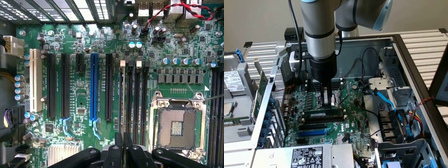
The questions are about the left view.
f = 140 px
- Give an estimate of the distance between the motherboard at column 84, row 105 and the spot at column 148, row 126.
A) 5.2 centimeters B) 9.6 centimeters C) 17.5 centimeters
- B) 9.6 centimeters
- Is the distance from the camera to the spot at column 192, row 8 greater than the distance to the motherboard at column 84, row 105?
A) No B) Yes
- A) No
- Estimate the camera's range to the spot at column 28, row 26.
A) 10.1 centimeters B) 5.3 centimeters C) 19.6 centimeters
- C) 19.6 centimeters
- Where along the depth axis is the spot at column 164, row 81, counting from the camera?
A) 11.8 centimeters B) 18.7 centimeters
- B) 18.7 centimeters
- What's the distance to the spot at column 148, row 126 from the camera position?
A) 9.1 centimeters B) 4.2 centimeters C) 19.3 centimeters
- C) 19.3 centimeters
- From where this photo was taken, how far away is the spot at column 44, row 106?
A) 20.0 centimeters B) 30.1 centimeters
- A) 20.0 centimeters
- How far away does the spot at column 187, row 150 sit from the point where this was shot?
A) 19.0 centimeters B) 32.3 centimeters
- A) 19.0 centimeters
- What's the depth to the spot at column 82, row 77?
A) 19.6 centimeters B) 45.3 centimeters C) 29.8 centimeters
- A) 19.6 centimeters
